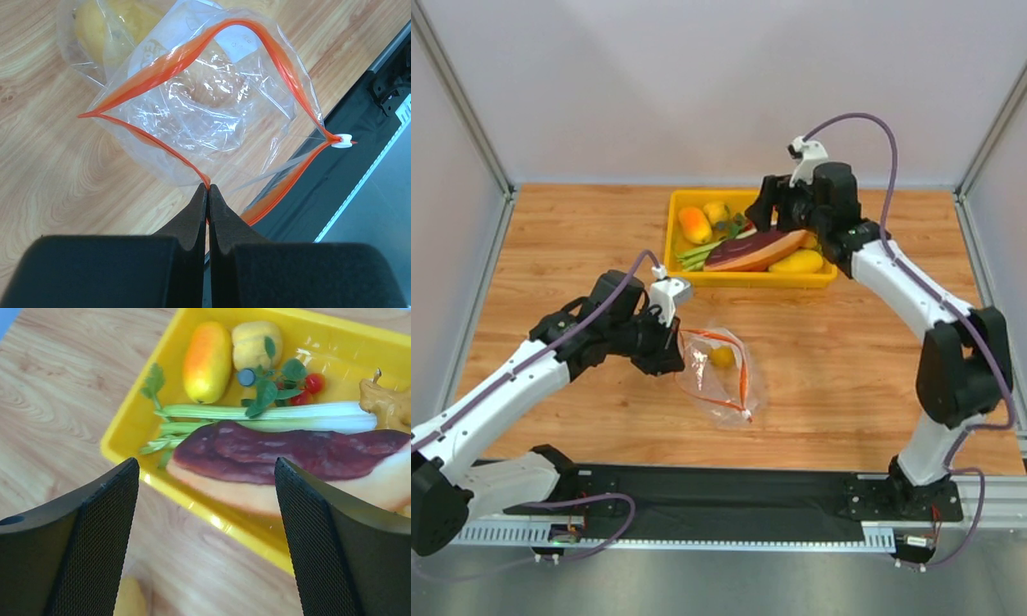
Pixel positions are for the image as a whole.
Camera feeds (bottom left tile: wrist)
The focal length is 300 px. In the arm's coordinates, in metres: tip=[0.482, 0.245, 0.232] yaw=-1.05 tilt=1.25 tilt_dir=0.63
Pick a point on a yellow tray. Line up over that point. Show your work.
Yellow tray: pixel (136, 417)
Going straight down, the gripper lands at: (256, 501)
Gap right in the image ≈ -0.150 m
Gap up in the image ≈ 0.115 m
Image right, in the arm's axes = (cos(yaw), sin(yaw)) = (cos(-1.05), sin(-1.05)) = (0.498, -0.867)
Image up, in the arm's axes = (-sin(yaw), cos(yaw)) = (0.867, 0.498)
Move = gap right × image right + gap up × image up = -0.150 × (0.498, -0.867) + 0.115 × (0.867, 0.498) = (0.025, 0.187) m
Goal = tip + move = (0.482, 0.245) + (0.025, 0.187) = (0.507, 0.432) m
Length of the move = √(0.025² + 0.187²) = 0.189 m
Lined up before the move (within 0.02 m)? 0.189 ≥ 0.02, so no
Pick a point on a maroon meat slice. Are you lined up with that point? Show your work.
Maroon meat slice: pixel (299, 456)
Going straight down, the gripper lands at: (256, 501)
Gap right in the image ≈ 0.041 m
Gap up in the image ≈ 0.037 m
Image right, in the arm's axes = (cos(yaw), sin(yaw)) = (cos(-1.05), sin(-1.05)) = (0.498, -0.867)
Image up, in the arm's axes = (-sin(yaw), cos(yaw)) = (0.867, 0.498)
Move = gap right × image right + gap up × image up = 0.041 × (0.498, -0.867) + 0.037 × (0.867, 0.498) = (0.052, -0.017) m
Goal = tip + move = (0.482, 0.245) + (0.052, -0.017) = (0.534, 0.228) m
Length of the move = √(0.052² + (-0.017)²) = 0.055 m
Lined up (within 0.02 m)? 0.055 ≥ 0.02, so no
